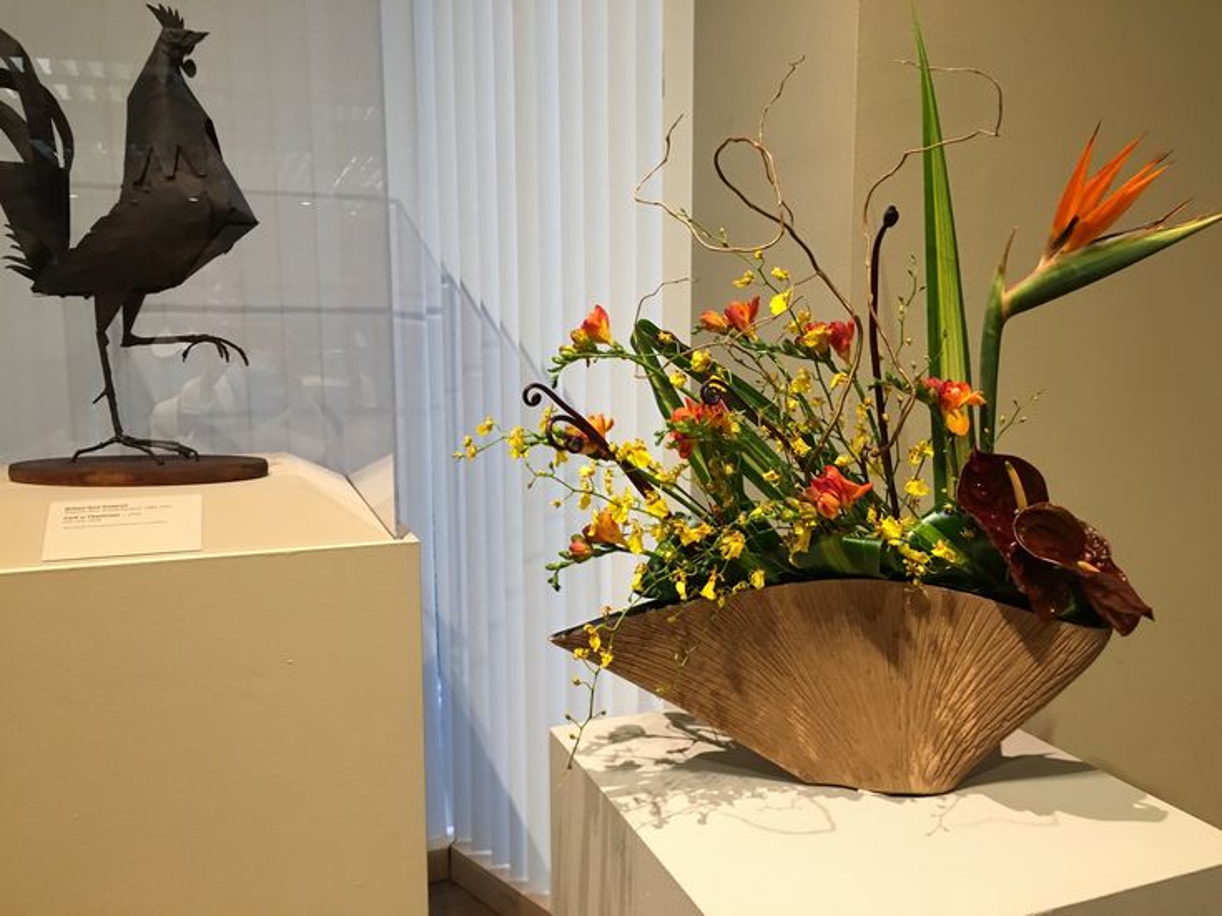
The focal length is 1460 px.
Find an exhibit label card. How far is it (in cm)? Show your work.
Pixel: (123, 527)
Edge pixels: (45, 534), (202, 521)
Apparent size = sqrt((202 - 45)^2 + (534 - 521)^2) = 158 px
Physical size: about 14.0 cm
Depth = focal length * physical size / apparent size = 1460 * 14.0 / 158 = 129.4 cm
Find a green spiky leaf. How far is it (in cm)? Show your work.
Pixel: (943, 285)
Edge pixels: (913, 22), (950, 494)
Apparent size = sqrt((950 - 913)^2 + (494 - 22)^2) = 473 px
Physical size: about 36.4 cm
Depth = focal length * physical size / apparent size = 1460 * 36.4 / 473 = 112.4 cm
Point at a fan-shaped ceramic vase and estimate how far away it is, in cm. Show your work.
Pixel: (857, 675)
Edge pixels: (552, 640), (1071, 680)
Apparent size = sqrt((1071 - 552)^2 + (680 - 640)^2) = 521 px
Physical size: about 38.4 cm
Depth = focal length * physical size / apparent size = 1460 * 38.4 / 521 = 107.6 cm
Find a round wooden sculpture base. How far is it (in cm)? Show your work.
Pixel: (138, 469)
Edge pixels: (9, 472), (265, 469)
Apparent size = sqrt((265 - 9)^2 + (472 - 469)^2) = 256 px
Physical size: about 24.6 cm
Depth = focal length * physical size / apparent size = 1460 * 24.6 / 256 = 140.3 cm
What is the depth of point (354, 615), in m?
1.34
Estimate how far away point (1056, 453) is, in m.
1.44
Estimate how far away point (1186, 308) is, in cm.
152.3
